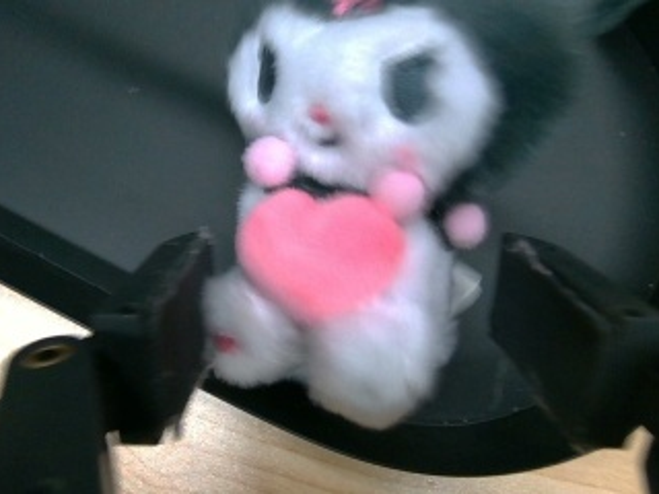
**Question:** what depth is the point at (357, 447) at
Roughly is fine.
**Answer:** 107 mm.

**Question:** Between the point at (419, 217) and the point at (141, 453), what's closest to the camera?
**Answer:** The point at (419, 217).

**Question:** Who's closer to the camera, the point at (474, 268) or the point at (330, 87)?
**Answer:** The point at (330, 87).

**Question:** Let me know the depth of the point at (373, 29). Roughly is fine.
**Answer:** 72 mm.

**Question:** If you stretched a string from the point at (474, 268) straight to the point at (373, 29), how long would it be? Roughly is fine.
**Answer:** 79 mm.

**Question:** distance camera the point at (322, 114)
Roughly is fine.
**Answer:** 75 mm.

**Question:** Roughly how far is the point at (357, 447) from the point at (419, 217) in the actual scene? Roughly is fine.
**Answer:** 62 mm.

